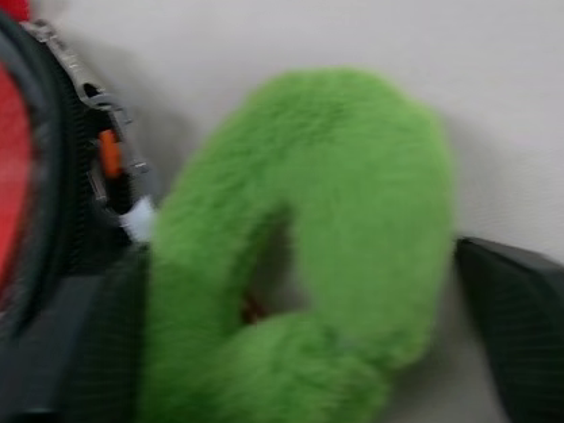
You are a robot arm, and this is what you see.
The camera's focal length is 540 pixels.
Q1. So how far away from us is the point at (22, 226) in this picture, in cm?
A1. 11.0cm.

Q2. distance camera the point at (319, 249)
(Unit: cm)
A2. 8.9cm.

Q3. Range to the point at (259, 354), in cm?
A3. 8.9cm.

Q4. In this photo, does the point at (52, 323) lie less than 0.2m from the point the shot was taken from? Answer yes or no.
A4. Yes.

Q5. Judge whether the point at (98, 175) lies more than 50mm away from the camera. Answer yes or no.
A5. Yes.

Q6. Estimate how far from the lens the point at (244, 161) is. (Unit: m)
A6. 0.098m.

